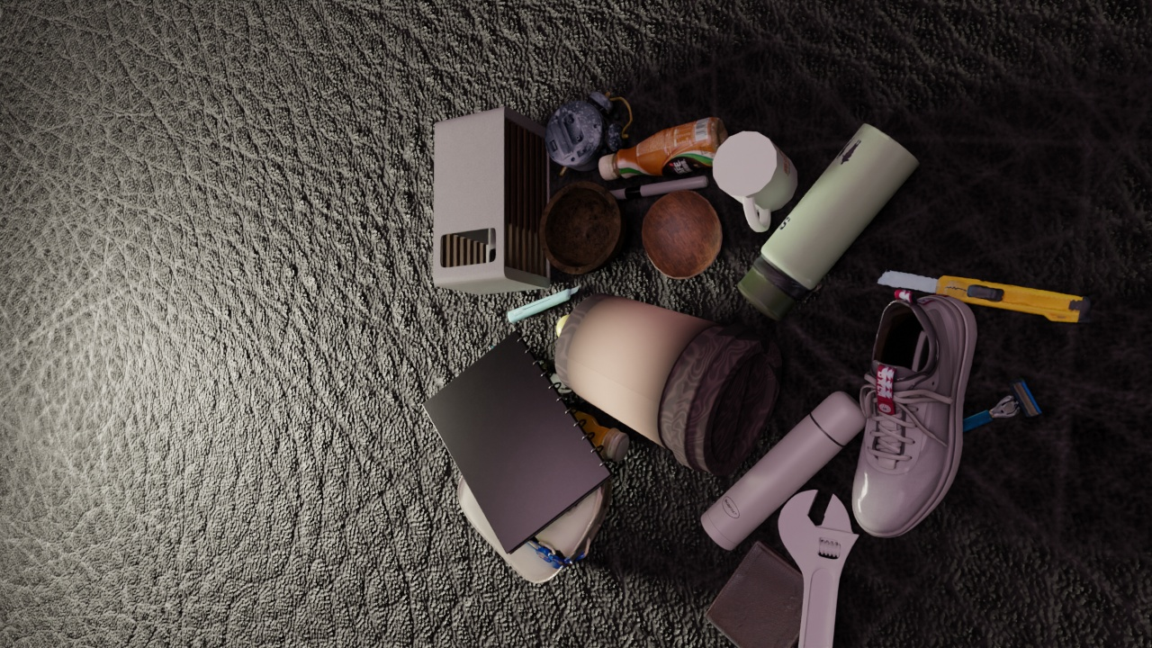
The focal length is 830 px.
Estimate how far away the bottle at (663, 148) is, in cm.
104.7
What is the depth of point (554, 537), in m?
1.00
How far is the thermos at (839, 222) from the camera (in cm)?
93.2
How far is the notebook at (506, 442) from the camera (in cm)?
103.0
